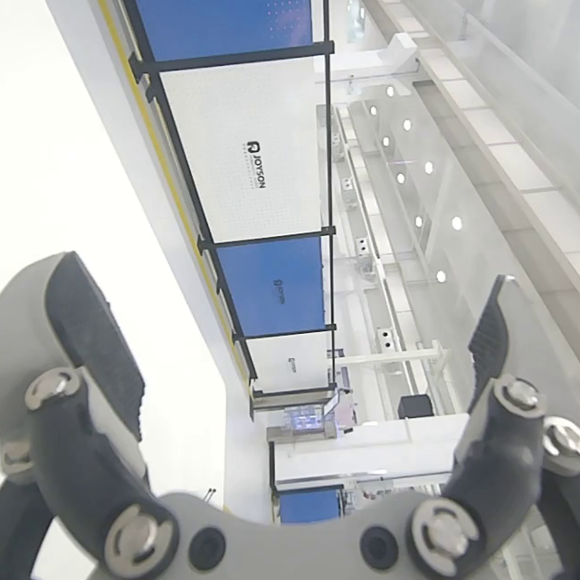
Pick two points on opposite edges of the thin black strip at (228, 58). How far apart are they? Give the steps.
True size ~ 96.9 cm
Opposite edges: (132, 67), (334, 50)
Size in pixels = sqrt((334 - 132)**2 + (67 - 50)**2) = 203 px
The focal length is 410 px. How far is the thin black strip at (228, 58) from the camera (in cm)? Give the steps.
Distance = focal length * true size / size in pixels = 410 * 96.9 / 203 = 195.7 cm
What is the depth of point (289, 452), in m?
4.639
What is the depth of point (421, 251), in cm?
673.3
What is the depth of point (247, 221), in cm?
271.6
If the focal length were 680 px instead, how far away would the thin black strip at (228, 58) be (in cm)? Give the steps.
Distance = focal length * true size / size in pixels = 680 * 96.9 / 203 = 324.6 cm
